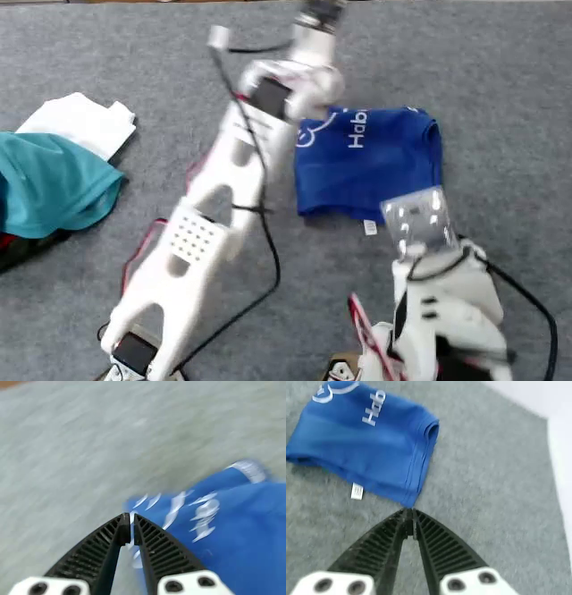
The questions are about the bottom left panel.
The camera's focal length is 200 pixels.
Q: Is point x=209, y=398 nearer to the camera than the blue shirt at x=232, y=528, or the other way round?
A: The blue shirt at x=232, y=528.
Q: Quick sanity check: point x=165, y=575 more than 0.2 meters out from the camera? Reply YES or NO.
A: NO.
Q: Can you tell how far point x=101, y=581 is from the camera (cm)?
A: ~8.1 centimeters.
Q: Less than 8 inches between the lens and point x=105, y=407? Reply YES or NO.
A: NO.
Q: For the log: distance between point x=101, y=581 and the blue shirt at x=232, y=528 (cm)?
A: ~15.7 centimeters.
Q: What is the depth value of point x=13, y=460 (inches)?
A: ~9.7 inches.
